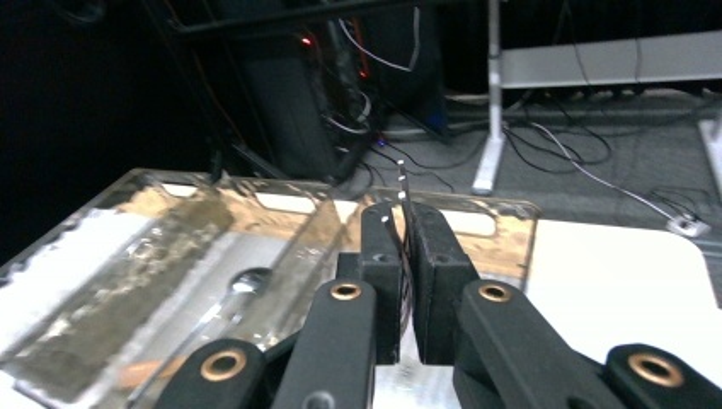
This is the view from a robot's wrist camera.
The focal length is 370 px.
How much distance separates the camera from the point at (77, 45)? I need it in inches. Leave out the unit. 39.1
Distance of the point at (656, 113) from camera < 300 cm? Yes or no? Yes
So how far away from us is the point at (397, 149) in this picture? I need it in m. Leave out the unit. 1.777
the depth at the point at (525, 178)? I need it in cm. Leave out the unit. 141.7
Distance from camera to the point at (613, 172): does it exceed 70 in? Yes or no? No
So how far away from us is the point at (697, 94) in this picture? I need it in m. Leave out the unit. 1.545
